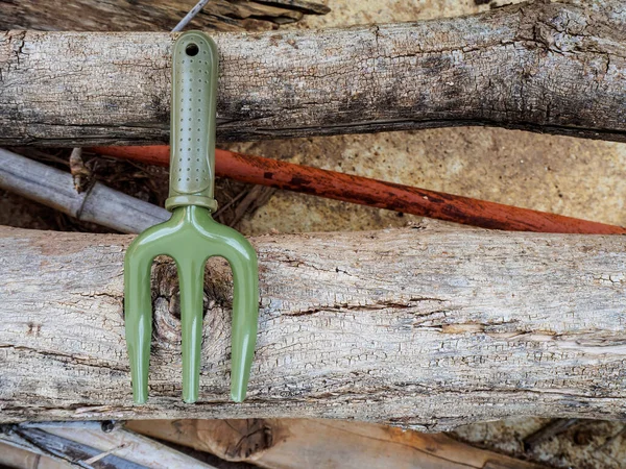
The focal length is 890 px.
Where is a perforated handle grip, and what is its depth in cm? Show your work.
Location: (192, 121)
Opposite edges: (190, 204), (196, 31)
Apparent span = sqrt((196 - 190)^2 + (204 - 31)^2) = 173 px
Actual span: about 12.5 cm
Depth = focal length * actual span / apparent span = 890 * 12.5 / 173 = 64.3 cm
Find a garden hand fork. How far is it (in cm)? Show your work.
Location: (190, 235)
Opposite edges: (190, 400), (193, 31)
Apparent span = sqrt((193 - 190)^2 + (400 - 31)^2) = 369 px
Actual span: about 26.5 cm
Depth = focal length * actual span / apparent span = 890 * 26.5 / 369 = 63.9 cm
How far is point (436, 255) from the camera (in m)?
0.685
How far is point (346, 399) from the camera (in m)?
0.687
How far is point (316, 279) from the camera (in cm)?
67.7
